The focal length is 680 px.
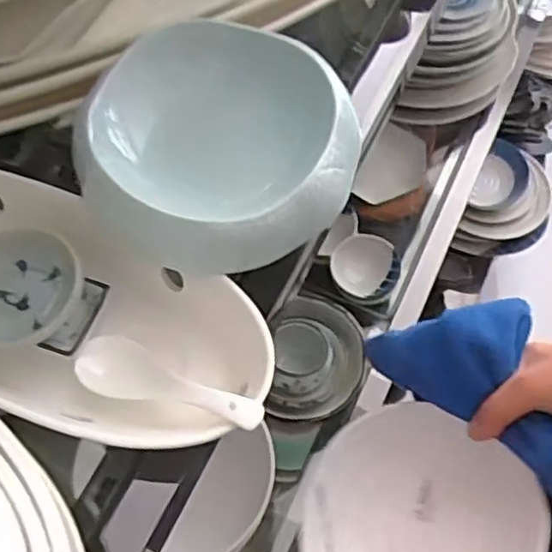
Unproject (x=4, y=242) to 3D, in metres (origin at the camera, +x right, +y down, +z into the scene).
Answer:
(-0.179, -0.022, 0.461)

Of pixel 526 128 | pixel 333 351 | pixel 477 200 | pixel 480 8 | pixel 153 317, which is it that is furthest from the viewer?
pixel 526 128

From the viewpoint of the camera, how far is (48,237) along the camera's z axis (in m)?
0.459

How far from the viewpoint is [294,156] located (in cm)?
45.0

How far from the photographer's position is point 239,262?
442mm

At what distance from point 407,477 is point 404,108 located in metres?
0.605

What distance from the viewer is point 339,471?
539 millimetres

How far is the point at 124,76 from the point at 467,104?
0.682 m

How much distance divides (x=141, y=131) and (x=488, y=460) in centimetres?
35.6

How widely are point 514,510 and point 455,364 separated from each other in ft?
0.418

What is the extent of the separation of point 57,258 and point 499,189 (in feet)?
3.749

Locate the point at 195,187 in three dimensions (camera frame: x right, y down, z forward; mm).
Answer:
(-52, -57, 441)

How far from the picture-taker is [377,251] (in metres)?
0.863

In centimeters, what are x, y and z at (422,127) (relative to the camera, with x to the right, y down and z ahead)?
(21.7, -22.1, 101.3)

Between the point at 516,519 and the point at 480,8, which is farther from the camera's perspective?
the point at 480,8

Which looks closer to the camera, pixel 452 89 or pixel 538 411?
pixel 538 411

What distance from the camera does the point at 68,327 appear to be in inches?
18.03

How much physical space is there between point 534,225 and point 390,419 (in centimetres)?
96.3

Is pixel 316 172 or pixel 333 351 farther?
pixel 333 351

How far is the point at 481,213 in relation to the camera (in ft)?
4.473

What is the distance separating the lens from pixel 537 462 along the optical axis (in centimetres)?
45.2

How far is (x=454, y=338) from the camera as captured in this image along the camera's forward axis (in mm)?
501

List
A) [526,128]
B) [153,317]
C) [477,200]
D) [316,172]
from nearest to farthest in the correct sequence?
[316,172], [153,317], [477,200], [526,128]
